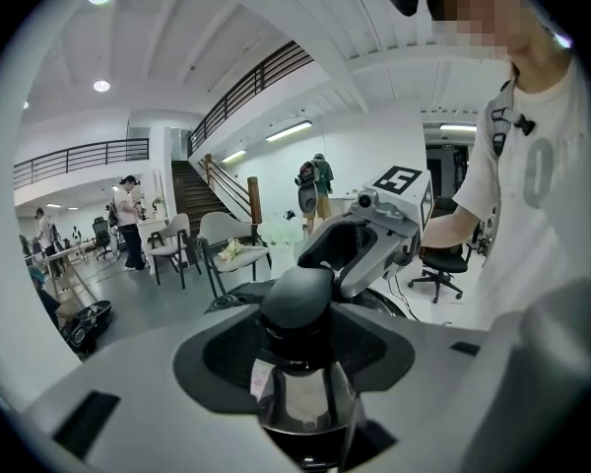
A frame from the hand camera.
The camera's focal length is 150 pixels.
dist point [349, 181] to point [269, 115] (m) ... 2.06
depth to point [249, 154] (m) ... 4.25
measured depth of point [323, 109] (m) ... 2.47
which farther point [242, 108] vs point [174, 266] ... point [242, 108]
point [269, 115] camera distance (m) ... 2.36
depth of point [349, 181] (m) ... 2.85
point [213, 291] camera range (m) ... 1.12
